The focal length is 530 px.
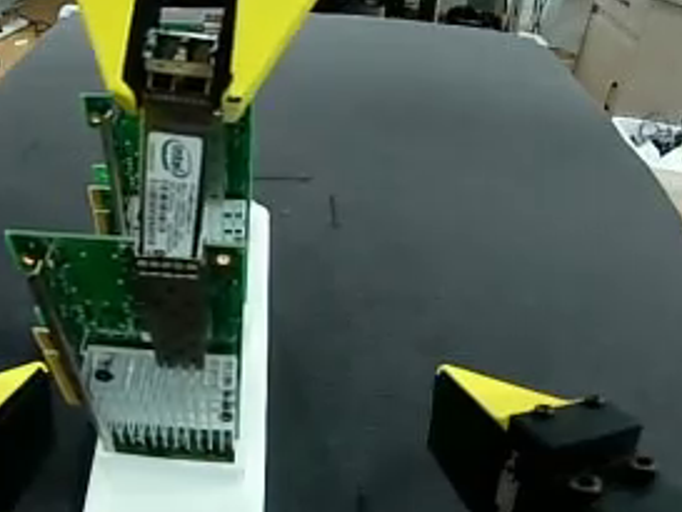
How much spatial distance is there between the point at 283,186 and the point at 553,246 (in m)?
0.211

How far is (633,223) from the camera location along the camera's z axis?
41.5cm

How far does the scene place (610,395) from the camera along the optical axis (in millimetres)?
289

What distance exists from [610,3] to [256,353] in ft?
6.757

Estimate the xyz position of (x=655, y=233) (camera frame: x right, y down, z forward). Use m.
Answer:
(0.283, -0.009, 0.409)

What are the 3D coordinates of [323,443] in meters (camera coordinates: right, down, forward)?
(-0.006, 0.093, 0.251)

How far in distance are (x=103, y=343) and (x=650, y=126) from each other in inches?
84.82

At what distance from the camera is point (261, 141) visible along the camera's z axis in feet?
1.389

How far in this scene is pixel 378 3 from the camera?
226.3 centimetres

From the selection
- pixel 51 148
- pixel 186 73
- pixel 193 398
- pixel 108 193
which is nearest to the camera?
pixel 186 73

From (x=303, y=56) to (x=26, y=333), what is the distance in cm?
42.2

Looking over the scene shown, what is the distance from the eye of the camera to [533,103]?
1.784ft

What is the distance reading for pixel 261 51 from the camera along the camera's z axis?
9.2 cm

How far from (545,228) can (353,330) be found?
0.616ft

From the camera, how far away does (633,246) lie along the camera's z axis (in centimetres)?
39.3

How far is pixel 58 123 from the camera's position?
1.338 ft

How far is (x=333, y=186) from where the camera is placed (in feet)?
1.296

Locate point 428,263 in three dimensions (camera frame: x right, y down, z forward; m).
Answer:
(0.059, 0.006, 0.352)

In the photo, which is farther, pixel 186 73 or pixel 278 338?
pixel 278 338

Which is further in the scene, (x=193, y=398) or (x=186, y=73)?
(x=193, y=398)

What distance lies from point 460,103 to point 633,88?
1636 mm

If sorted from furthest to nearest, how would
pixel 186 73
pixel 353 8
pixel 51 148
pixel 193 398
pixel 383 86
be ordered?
pixel 353 8
pixel 383 86
pixel 51 148
pixel 193 398
pixel 186 73
